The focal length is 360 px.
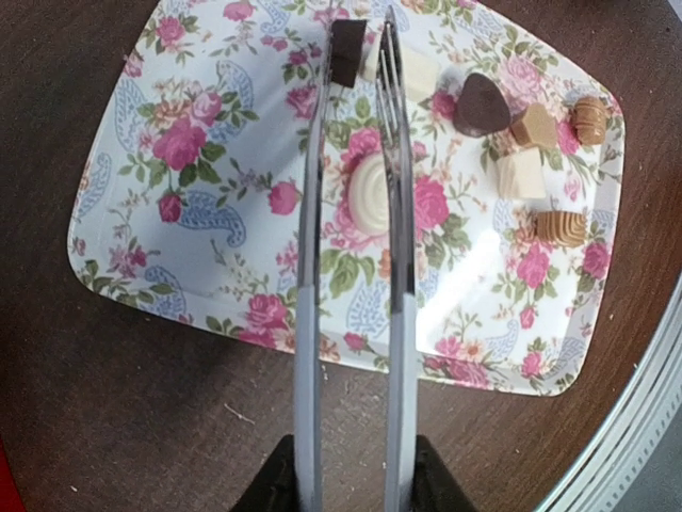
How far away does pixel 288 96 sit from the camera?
158 millimetres

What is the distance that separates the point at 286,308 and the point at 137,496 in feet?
0.490

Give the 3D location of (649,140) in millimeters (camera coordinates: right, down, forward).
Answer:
(259, -109, 223)

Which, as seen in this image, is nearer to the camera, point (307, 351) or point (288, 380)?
point (307, 351)

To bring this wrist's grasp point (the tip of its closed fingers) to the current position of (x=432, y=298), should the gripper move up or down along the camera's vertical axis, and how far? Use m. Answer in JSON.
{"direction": "up", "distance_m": 0.037}

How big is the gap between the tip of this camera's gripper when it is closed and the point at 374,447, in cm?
10.3

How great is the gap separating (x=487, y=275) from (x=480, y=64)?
0.124m

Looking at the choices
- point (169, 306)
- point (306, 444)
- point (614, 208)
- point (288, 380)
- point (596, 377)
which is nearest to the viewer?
point (306, 444)

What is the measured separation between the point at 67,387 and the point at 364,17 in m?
0.258

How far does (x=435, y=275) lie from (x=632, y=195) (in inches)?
7.54

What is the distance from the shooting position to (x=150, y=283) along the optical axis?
15.1cm

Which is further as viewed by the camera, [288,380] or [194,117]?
[288,380]

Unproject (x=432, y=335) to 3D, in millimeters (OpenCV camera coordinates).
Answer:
(43, 36, 183)

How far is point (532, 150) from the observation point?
0.525 feet

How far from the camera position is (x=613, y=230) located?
192 millimetres

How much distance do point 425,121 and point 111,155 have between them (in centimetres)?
15.7

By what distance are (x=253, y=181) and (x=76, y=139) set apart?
0.102m

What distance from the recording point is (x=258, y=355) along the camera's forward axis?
0.550 feet

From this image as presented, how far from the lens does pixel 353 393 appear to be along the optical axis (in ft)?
0.586

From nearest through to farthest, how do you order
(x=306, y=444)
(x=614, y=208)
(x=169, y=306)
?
1. (x=306, y=444)
2. (x=169, y=306)
3. (x=614, y=208)

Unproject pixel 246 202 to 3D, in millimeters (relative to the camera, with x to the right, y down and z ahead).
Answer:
(-48, -30, 158)

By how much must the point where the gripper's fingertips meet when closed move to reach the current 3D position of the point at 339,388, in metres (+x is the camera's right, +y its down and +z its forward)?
(-0.007, 0.009, 0.084)

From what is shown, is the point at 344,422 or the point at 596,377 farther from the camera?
the point at 596,377

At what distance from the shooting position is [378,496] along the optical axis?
0.614 feet

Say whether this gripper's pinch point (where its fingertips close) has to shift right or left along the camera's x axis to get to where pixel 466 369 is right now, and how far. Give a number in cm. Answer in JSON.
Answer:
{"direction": "right", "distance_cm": 6.1}

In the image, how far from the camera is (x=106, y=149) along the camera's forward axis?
0.134 m

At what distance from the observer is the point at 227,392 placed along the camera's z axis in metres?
0.165
